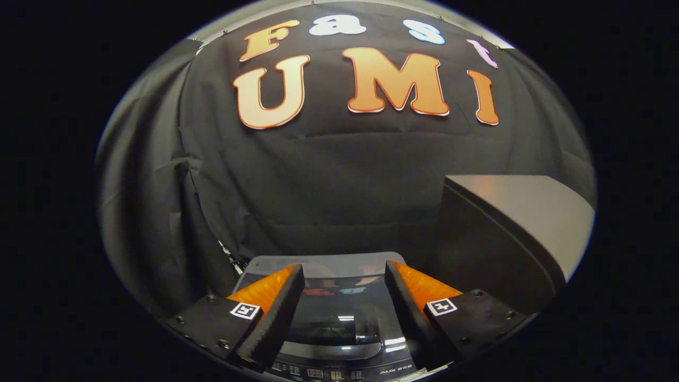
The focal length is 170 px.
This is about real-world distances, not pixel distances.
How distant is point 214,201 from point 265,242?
365 mm

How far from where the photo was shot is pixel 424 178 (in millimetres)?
609

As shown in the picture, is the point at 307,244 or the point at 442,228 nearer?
the point at 442,228

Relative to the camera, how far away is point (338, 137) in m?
0.558

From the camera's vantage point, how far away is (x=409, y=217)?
0.683m

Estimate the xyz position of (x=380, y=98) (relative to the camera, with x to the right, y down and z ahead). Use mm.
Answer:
(123, -377, 491)

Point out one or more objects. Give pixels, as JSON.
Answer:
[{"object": "control panel", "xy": [339, 373]}, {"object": "washing machine lid", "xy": [339, 313]}]

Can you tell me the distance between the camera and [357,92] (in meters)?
0.483

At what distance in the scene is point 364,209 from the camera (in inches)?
26.41

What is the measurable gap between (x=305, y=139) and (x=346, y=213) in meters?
0.361

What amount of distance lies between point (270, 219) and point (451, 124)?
896mm

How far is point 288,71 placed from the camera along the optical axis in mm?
443

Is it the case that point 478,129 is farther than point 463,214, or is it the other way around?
point 478,129

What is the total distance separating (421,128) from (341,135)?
0.296 m

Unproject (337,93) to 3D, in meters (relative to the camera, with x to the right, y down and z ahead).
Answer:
(-0.025, -0.396, 0.488)

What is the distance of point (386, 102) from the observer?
1.630 ft

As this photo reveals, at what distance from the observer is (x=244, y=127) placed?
1.786 ft

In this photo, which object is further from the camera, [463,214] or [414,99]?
[414,99]
